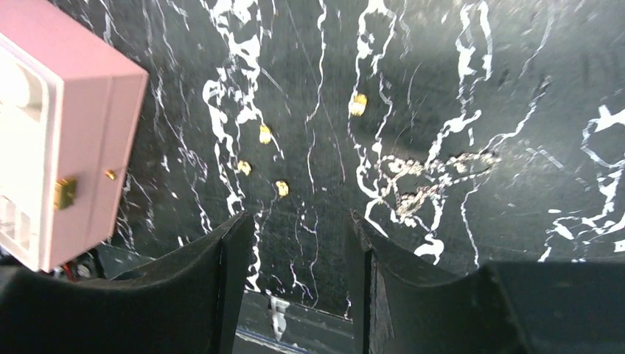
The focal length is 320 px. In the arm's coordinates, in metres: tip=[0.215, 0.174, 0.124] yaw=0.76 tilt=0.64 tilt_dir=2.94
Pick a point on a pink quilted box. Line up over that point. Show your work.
Pink quilted box: at (72, 85)
Going straight down, the gripper lands at: (357, 154)
Offset right in the image ≈ -0.194 m
Offset up in the image ≈ 0.052 m
Image right, in the arm's axes = (cos(yaw), sin(yaw)) = (cos(0.76), sin(0.76)) = (0.725, 0.689)
Image up, in the arm's axes = (-sin(yaw), cos(yaw)) = (-0.689, 0.725)
Move = offset right * image right + offset up * image up = -0.194 * (0.725, 0.689) + 0.052 * (-0.689, 0.725) = (-0.176, -0.096) m
Goal = tip + move = (0.215, 0.174) + (-0.176, -0.096) = (0.039, 0.078) m
Length of the move = sqrt((-0.176)^2 + (-0.096)^2) = 0.200 m
Lined up before the move (within 0.02 m)? 0.200 >= 0.02, so no
